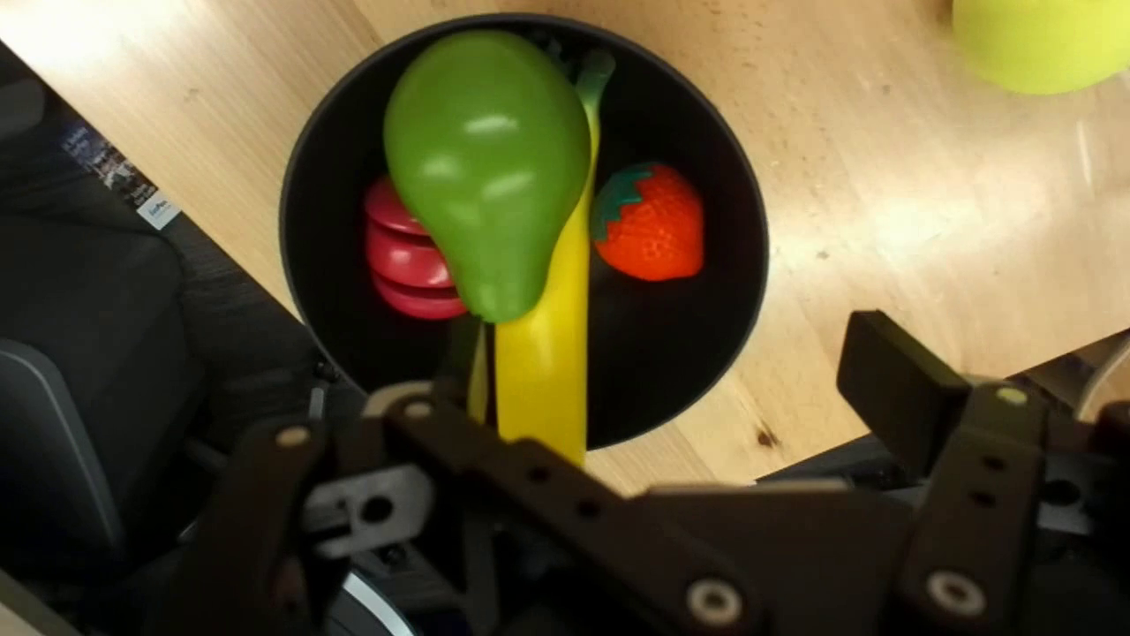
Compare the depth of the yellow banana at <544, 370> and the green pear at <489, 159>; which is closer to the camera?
the green pear
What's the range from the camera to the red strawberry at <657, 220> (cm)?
~24cm
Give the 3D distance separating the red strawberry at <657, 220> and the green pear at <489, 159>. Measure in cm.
~8cm
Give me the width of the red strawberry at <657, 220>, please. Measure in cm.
~4cm
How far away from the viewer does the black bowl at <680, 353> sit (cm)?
~27cm
